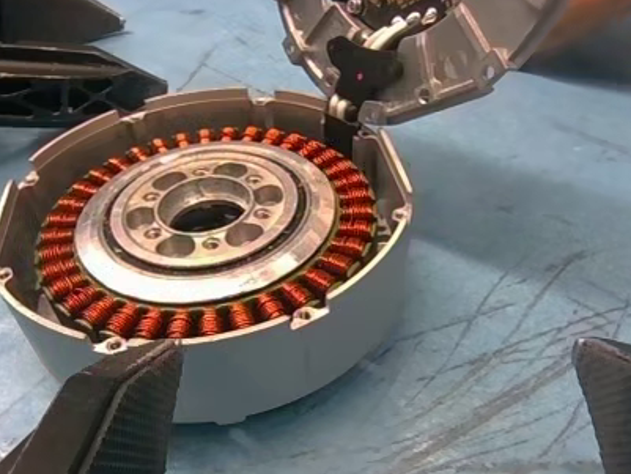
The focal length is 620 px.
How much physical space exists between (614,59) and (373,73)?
0.469 ft

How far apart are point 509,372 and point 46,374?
0.366 feet

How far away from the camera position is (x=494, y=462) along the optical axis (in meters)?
0.125

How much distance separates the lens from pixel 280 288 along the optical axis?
0.426ft

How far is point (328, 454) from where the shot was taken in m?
0.129

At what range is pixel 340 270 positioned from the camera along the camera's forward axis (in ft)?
0.434

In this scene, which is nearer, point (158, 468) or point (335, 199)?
point (158, 468)

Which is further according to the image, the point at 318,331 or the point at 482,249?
the point at 482,249

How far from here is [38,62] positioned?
206mm

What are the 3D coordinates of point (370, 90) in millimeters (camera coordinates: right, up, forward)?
(14, 37, 162)

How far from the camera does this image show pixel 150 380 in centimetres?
8.5

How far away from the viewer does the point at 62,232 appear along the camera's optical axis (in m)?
0.148

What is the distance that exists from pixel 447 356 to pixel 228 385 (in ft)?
0.179

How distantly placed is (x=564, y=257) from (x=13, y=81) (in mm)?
174

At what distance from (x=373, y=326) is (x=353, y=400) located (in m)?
0.018

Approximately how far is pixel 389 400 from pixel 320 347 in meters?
0.026

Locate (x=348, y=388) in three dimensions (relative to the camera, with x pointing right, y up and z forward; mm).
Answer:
(8, -35, 141)

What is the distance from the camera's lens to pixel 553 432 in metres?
0.129

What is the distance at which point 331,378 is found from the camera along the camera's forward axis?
0.436 ft

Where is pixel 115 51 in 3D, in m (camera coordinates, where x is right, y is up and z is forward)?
(-0.091, 0.085, 0.291)

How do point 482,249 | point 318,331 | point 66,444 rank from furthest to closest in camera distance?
point 482,249
point 318,331
point 66,444

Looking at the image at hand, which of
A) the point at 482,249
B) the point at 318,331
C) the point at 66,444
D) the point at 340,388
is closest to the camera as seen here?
the point at 66,444

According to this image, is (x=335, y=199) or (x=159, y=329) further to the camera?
(x=335, y=199)
